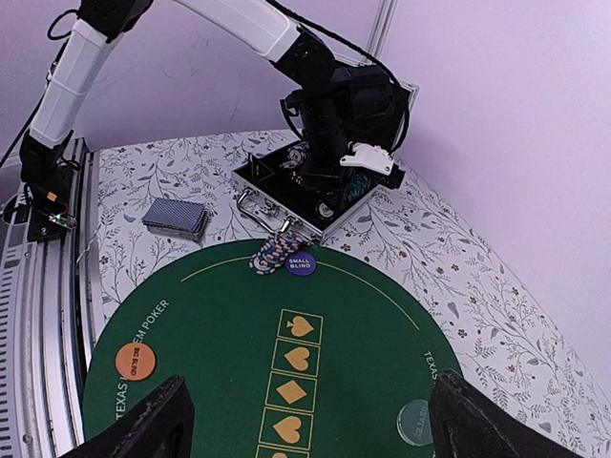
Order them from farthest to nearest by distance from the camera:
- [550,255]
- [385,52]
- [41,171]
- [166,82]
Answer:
[385,52], [166,82], [550,255], [41,171]

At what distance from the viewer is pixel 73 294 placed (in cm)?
35.8

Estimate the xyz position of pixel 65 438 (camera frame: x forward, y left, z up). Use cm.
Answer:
(22.7, 25.7, -22.4)

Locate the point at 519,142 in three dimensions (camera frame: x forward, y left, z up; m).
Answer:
(0.515, -0.407, 0.163)

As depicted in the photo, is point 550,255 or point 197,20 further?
point 197,20

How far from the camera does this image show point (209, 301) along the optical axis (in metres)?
0.40

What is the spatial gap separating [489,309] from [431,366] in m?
0.18

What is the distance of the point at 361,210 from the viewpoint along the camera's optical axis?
2.004 ft

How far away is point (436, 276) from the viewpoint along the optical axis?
0.52m

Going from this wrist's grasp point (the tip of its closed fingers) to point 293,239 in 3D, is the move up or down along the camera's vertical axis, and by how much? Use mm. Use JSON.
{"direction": "up", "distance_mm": 34}

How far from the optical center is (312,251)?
504 mm

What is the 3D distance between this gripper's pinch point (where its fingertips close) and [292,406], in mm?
276

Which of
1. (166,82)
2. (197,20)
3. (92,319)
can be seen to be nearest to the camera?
(92,319)

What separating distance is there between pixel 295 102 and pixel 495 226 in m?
0.48

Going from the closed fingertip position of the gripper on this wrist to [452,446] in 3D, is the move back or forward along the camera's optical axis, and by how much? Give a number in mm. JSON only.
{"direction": "back", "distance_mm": 18}

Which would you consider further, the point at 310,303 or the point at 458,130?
the point at 458,130

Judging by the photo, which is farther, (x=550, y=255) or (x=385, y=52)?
(x=385, y=52)

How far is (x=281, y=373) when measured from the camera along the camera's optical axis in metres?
0.35

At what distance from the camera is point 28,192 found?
448 mm

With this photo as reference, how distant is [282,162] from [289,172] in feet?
0.11

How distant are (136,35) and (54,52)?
17.9 cm

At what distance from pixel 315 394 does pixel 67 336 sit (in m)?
0.31

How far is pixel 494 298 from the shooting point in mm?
513

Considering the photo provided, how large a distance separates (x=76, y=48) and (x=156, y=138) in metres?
0.43

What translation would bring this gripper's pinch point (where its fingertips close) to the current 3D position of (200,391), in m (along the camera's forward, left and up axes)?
(0.222, 0.118, -0.129)

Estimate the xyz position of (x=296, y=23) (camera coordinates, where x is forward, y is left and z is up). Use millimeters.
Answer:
(327, 12, 237)

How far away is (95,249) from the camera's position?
0.41 m
